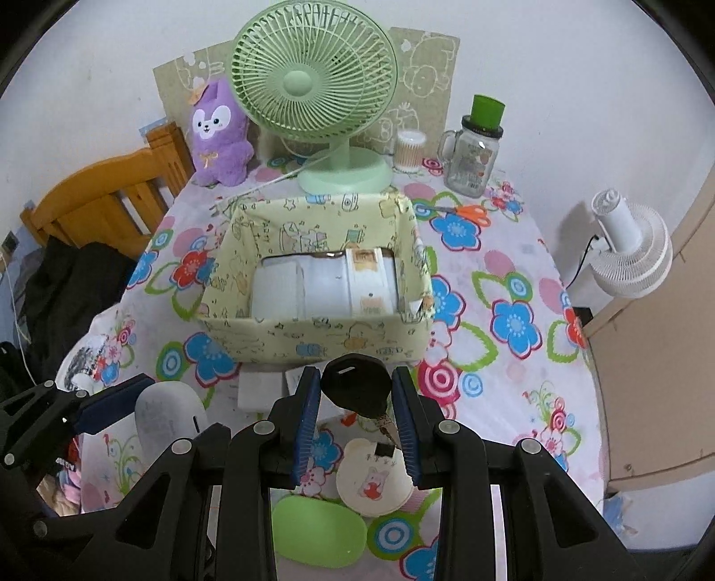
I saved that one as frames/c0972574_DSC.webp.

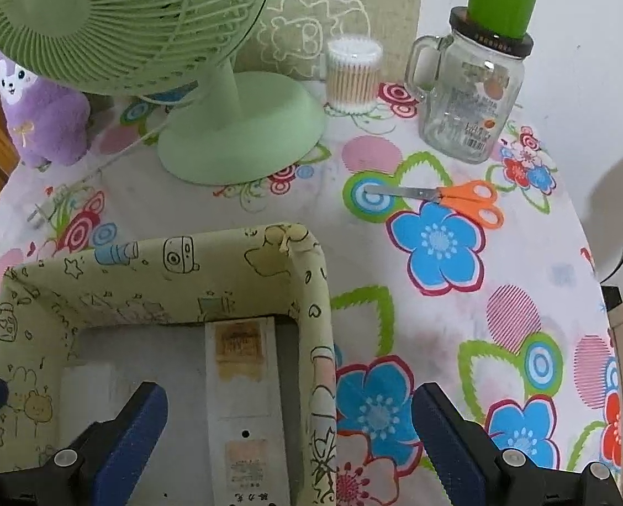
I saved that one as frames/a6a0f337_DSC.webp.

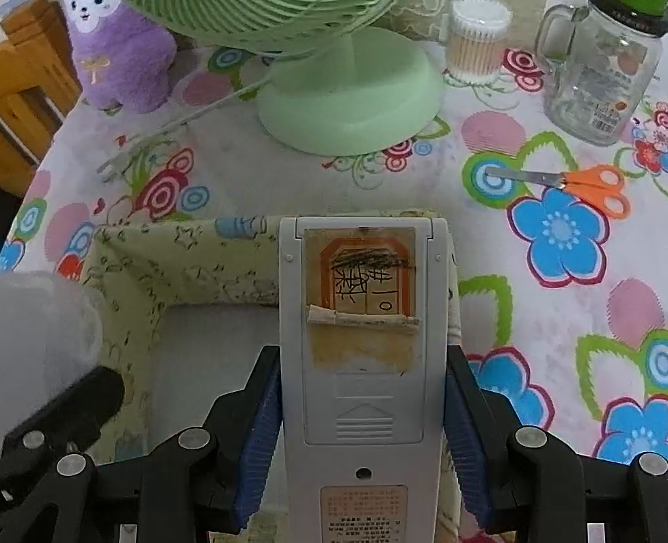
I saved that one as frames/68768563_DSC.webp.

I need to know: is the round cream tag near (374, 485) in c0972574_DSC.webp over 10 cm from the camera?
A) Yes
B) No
A
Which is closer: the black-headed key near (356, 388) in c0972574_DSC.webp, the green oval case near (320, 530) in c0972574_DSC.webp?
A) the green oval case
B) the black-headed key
B
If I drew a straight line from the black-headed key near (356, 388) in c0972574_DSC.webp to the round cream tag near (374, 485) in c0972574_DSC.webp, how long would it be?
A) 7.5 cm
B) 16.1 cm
B
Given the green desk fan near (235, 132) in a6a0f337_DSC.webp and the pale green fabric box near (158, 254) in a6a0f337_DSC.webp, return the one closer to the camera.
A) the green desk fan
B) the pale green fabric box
B
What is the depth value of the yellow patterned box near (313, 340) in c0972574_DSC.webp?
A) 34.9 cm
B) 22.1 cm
B
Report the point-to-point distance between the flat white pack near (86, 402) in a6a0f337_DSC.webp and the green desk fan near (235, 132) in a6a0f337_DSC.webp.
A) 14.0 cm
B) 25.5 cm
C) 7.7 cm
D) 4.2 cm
B
